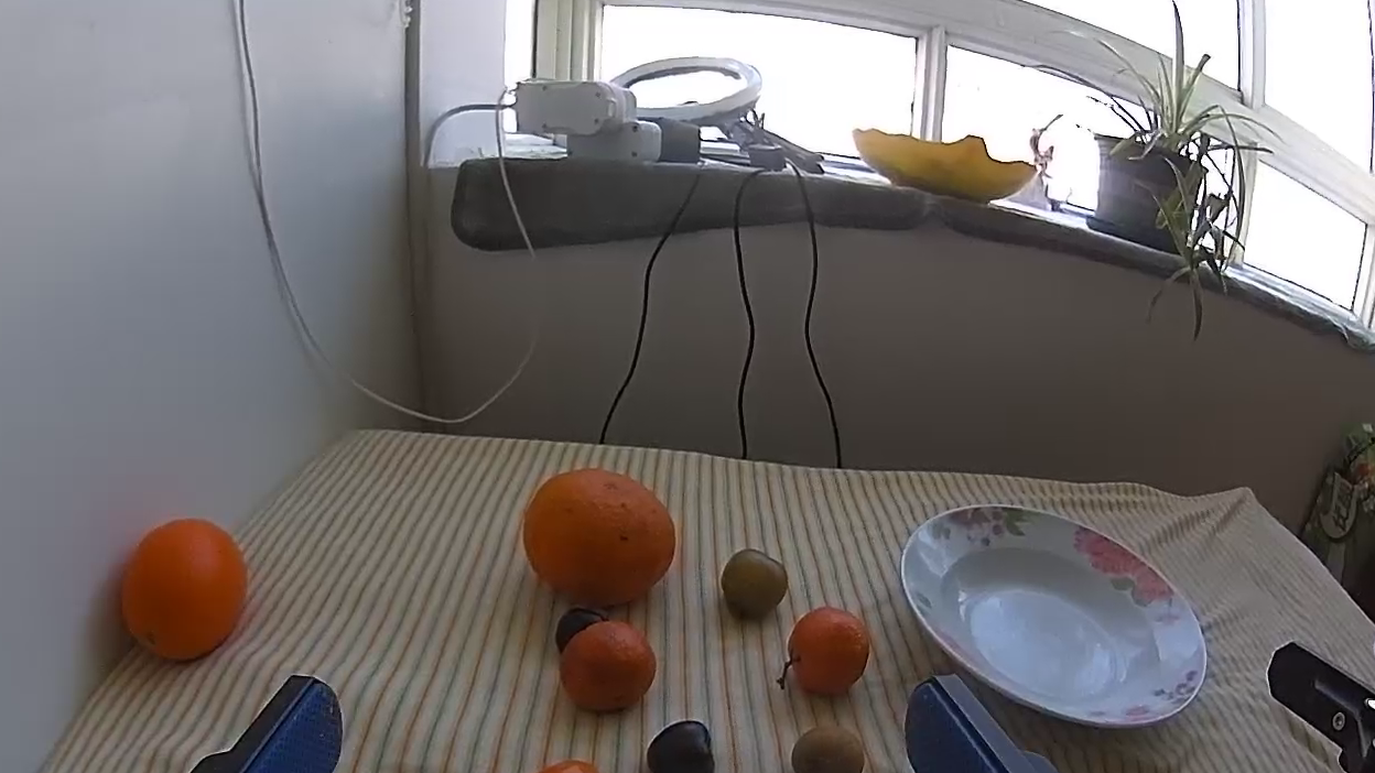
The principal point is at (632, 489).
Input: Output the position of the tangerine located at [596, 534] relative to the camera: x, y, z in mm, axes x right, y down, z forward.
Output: (-12, 24, 307)
